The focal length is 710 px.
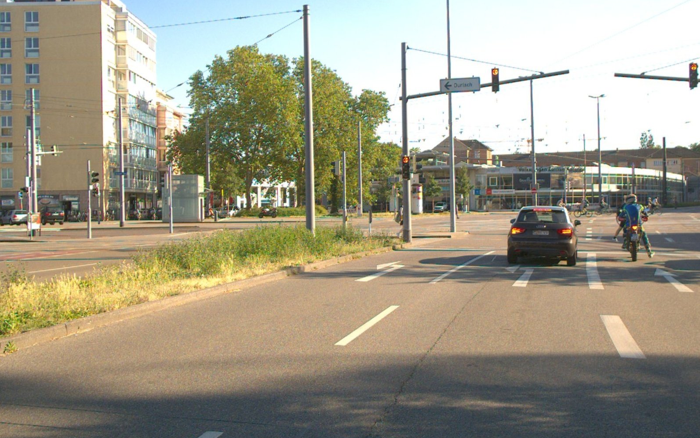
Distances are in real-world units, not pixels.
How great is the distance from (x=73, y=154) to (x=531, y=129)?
4918 cm

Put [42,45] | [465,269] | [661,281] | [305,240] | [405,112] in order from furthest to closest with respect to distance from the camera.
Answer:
[42,45]
[405,112]
[305,240]
[465,269]
[661,281]

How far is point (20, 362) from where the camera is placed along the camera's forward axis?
22.1 feet

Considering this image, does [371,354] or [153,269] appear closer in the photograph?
[371,354]

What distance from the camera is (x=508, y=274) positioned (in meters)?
14.8

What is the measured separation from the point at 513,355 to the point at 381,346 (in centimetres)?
136

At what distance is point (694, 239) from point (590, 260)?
13.5 metres

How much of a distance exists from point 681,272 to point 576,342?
928cm

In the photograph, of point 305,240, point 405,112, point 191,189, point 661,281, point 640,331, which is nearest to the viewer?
point 640,331

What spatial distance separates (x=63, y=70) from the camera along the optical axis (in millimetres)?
77525

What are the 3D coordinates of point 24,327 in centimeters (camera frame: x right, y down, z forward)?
(-354, 113, 781)

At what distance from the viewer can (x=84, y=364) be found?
21.9ft

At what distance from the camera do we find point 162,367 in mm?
6554

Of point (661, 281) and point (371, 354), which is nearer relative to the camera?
point (371, 354)

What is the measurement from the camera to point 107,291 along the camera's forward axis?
11088 mm

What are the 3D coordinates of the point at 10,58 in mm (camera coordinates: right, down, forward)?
(-37203, -16764, 77874)

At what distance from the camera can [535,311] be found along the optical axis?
32.9ft

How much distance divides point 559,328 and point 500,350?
5.61 feet

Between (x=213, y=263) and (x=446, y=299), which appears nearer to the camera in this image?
(x=446, y=299)

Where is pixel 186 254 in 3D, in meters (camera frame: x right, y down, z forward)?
(-3.81, 0.79, 16.62)

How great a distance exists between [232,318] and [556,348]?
13.1 ft

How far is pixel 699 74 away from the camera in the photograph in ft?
81.1

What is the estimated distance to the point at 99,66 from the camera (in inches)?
3050
